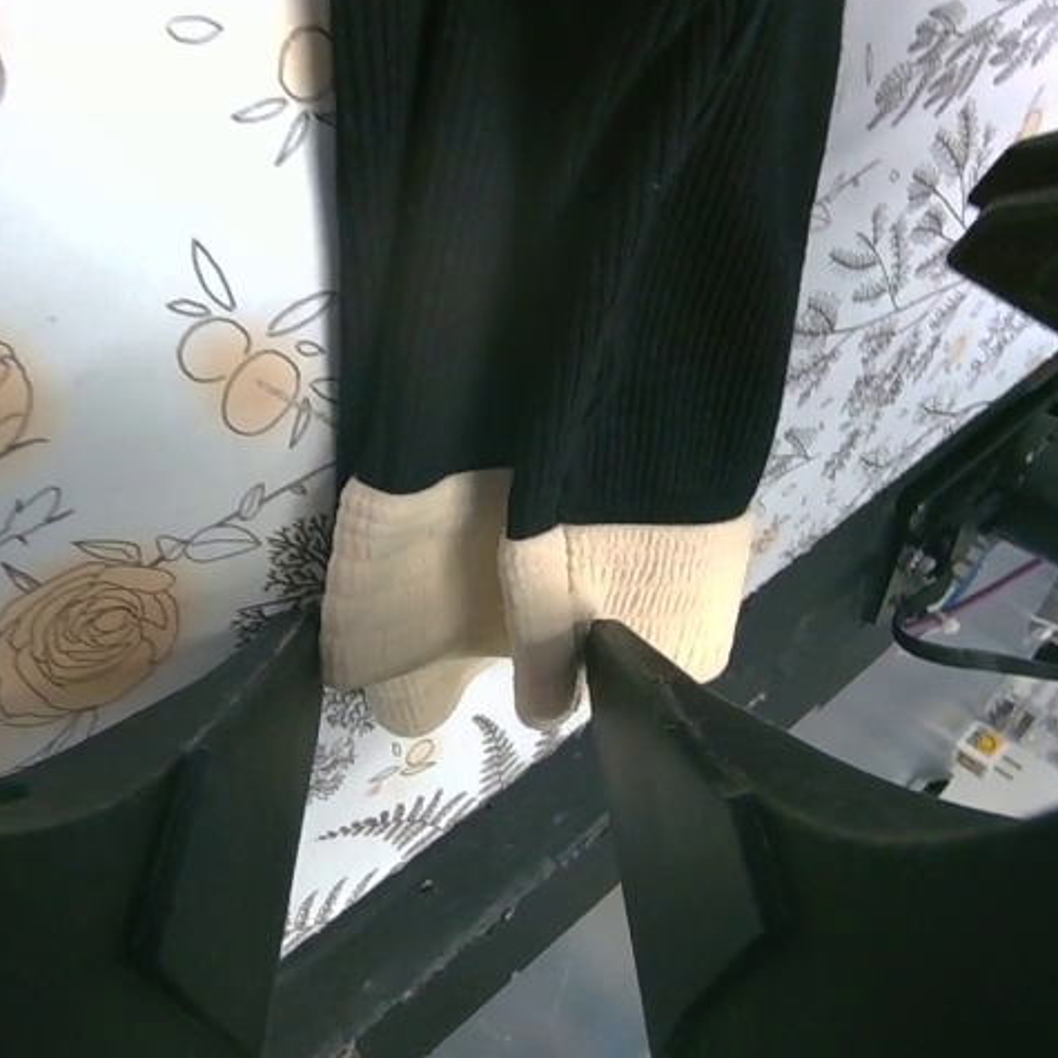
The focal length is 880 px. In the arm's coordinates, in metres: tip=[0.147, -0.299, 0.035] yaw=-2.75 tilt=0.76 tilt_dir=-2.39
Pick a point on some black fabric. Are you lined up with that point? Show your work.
Black fabric: pixel (580, 172)
Going straight down, the gripper lands at: (446, 631)
Offset right in the picture: about 0.023 m
Offset up in the picture: about 0.073 m
Picture right, in the arm's axes = (cos(yaw), sin(yaw)) = (cos(-2.75), sin(-2.75)) = (-0.924, -0.382)
Picture up, in the arm's axes = (-sin(yaw), cos(yaw)) = (0.382, -0.924)
Move = offset right * picture right + offset up * picture up = 0.023 * (-0.924, -0.382) + 0.073 * (0.382, -0.924) = (0.007, -0.076) m
Target = tip + move = (0.147, -0.299) + (0.007, -0.076) = (0.154, -0.375) m
Distance to move = sqrt(0.007^2 + (-0.076)^2) = 0.076 m
Lined up (within 0.02 m)? 0.076 >= 0.02, so no
